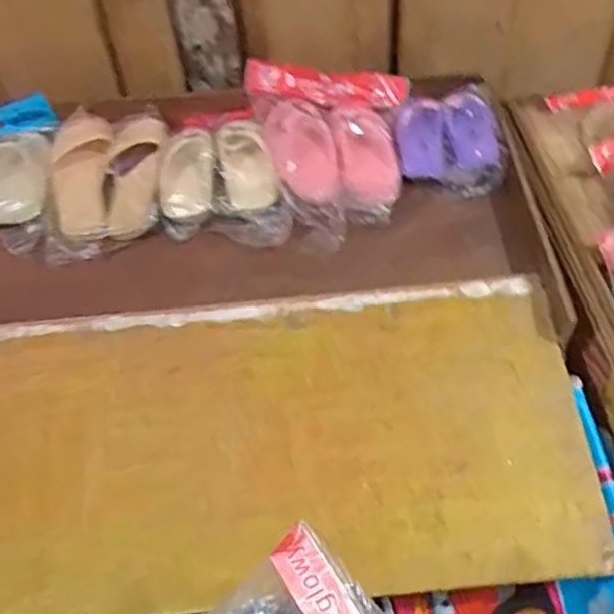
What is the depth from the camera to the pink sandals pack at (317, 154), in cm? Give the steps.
Opposite edges: (321, 72), (321, 247)
Physical span parallel to the image plane ≈ 26.6 cm
Span in the image = 247 − 72 = 175 px
Focal length ≈ 710 px
Depth = focal length × physical span / span in the image = 710 × 26.6 / 175 = 107.9 cm
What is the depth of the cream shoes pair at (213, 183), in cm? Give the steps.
Opposite edges: (159, 201), (277, 173)
Physical span parallel to the image plane ≈ 18.2 cm
Span in the image = √((277 − 159)² + (201 − 173)²) = 121 px
Depth = focal length × physical span / span in the image = 710 × 18.2 / 121 = 106.8 cm
